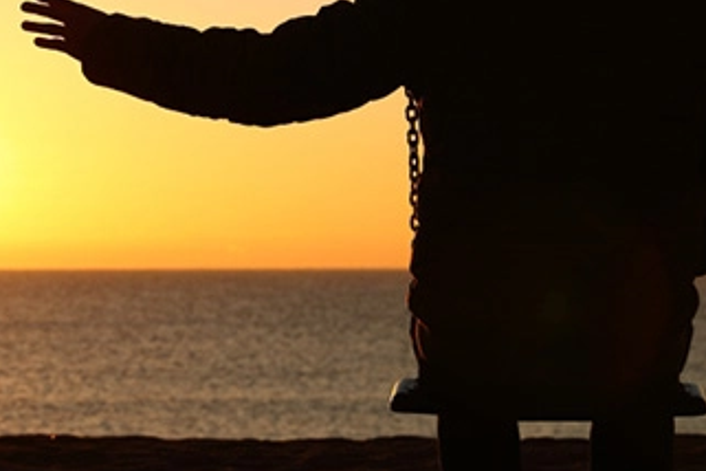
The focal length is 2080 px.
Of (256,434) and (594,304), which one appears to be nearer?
(594,304)

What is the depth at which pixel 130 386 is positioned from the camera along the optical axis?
6335 centimetres

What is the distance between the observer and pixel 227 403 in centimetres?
5725

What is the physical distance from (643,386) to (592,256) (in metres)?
0.35

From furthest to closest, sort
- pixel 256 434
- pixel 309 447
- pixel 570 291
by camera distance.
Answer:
1. pixel 256 434
2. pixel 309 447
3. pixel 570 291

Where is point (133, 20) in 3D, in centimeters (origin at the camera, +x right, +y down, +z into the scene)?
(-48, -47, 455)

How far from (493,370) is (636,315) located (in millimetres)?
326

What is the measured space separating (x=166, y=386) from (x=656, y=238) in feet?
194

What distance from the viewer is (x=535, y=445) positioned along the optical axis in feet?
30.5

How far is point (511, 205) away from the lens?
175 inches

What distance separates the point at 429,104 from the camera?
15.1ft

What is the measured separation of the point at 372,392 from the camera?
61.6m

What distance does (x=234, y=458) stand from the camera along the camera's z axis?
8.76 meters

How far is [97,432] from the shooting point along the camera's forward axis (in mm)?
48146

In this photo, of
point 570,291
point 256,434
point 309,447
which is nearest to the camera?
point 570,291

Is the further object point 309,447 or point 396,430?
point 396,430

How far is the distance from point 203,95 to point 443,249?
0.62m

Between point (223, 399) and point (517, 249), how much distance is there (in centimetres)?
5459

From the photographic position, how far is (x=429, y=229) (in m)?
4.57

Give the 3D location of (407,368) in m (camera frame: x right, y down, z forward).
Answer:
(1.88, 4.58, 71.95)

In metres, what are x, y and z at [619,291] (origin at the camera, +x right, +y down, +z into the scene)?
(0.56, 0.12, 4.48)

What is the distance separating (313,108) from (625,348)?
845 millimetres
